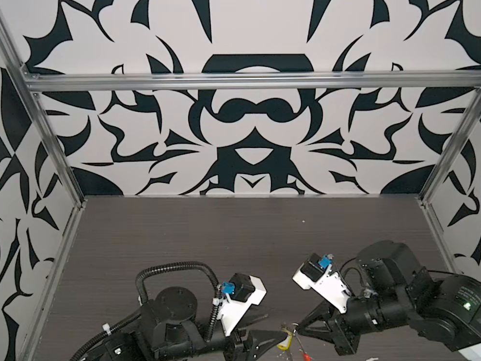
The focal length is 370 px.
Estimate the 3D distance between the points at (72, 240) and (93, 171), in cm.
23.8
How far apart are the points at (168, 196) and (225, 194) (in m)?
0.192
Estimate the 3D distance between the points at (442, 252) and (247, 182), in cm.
65.1
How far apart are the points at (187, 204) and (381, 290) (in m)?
0.858
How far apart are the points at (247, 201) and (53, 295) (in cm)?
65.5
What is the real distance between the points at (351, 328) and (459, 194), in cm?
79.1
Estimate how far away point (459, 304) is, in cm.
43.2
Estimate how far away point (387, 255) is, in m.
0.470
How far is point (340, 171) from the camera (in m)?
1.209
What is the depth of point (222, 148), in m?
1.128
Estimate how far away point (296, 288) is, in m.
0.568
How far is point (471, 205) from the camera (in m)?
1.053
